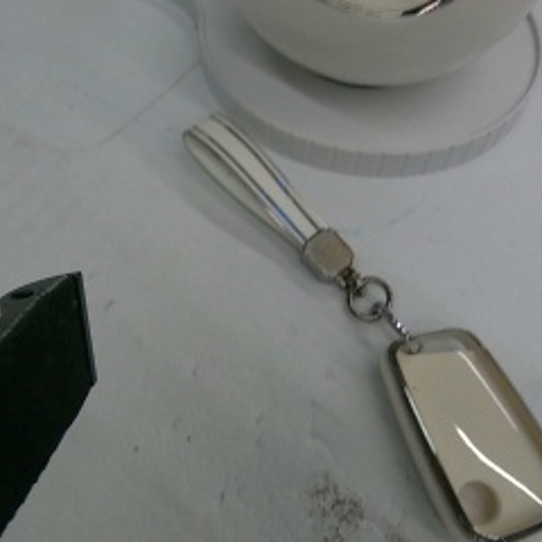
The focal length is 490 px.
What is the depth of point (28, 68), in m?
0.242
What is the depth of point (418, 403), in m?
0.159
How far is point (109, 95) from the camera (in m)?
0.235
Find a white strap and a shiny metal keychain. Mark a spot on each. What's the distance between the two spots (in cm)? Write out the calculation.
White strap: pixel (226, 152), depth ~ 19.6 cm
Shiny metal keychain: pixel (491, 470), depth ~ 15.1 cm
Offset in the image plane ~ 13.9 cm
Depth offset = 19.6 - 15.1 = 4.5 cm
Total distance = sqrt(offset in the image plane**2 + depth offset**2) = sqrt(13.9**2 + 4.5**2) = 14.6 cm
